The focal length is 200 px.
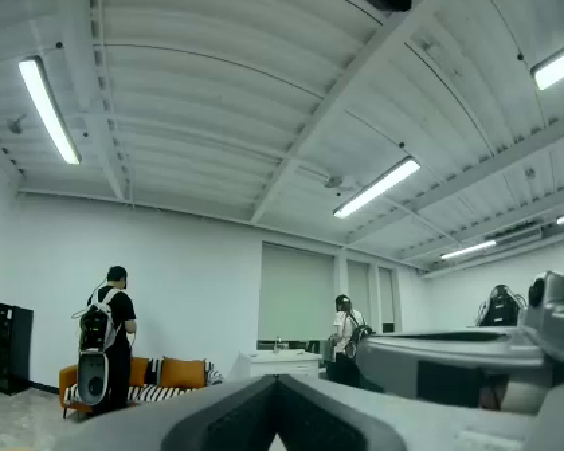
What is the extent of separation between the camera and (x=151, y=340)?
1.888 m

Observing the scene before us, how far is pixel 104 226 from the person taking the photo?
2211 mm

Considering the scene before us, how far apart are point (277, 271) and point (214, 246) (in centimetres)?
106.8

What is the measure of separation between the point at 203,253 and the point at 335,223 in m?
2.103

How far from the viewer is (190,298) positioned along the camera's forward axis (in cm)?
231.7

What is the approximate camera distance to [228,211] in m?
2.901

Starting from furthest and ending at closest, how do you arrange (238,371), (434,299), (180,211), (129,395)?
(434,299) → (180,211) → (238,371) → (129,395)

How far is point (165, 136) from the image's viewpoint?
181.8 centimetres

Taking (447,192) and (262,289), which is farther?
(262,289)

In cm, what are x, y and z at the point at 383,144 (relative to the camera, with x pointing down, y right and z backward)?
(-83.6, 98.8, -192.8)

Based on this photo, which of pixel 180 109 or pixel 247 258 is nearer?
pixel 180 109

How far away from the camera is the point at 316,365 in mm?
2166

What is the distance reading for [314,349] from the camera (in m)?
2.864

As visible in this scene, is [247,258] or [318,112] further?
[247,258]

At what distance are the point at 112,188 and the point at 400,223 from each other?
4366 mm

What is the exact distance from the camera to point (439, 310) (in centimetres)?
394.7

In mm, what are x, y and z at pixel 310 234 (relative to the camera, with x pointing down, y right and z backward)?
(138, 481, -3383)

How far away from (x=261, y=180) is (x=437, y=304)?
496.0 cm

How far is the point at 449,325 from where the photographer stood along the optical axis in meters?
3.605

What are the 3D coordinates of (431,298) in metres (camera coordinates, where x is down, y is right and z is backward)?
(1.640, 3.813, -4.243)

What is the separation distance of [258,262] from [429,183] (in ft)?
8.350

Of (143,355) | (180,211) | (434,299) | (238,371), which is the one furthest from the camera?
(434,299)

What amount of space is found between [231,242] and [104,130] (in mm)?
2051
